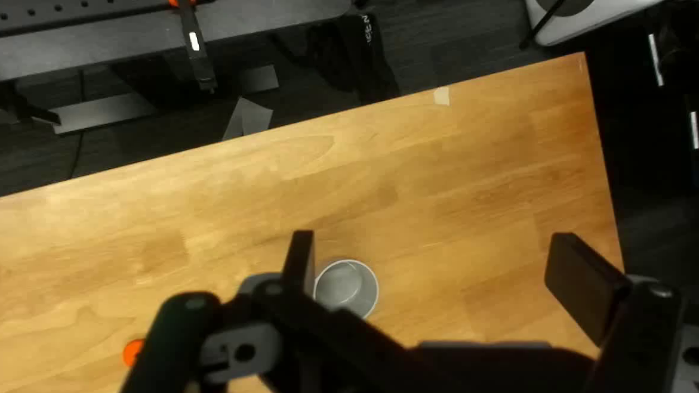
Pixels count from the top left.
[request] What margin of depth does the surface at (359, 200) have over the surface at (154, 353)?
[reply] In this image, the surface at (359, 200) is behind the surface at (154, 353) by roughly 52.7 cm.
[request] Would you say the surface at (35, 34) lies more than 19 cm from where the camera is? Write 1 for yes and 0 for no.
[reply] 1
[request] Which is closer: the surface at (311, 104), the surface at (477, 154)?
[reply] Of the surface at (311, 104) and the surface at (477, 154), the camera is closer to the surface at (477, 154).
[request] depth of the surface at (37, 214)
[reply] From where the picture was taken, the surface at (37, 214) is about 52.0 cm away.
[request] Along the viewing direction, how far away is the surface at (40, 70)?
[reply] From where the picture was taken, the surface at (40, 70) is about 46.0 cm away.
